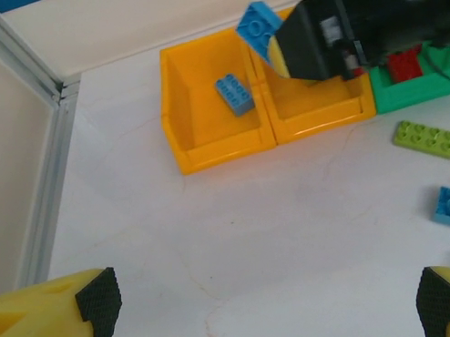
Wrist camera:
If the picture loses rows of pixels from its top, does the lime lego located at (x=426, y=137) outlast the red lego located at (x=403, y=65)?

Yes.

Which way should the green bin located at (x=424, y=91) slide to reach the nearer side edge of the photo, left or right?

Right.

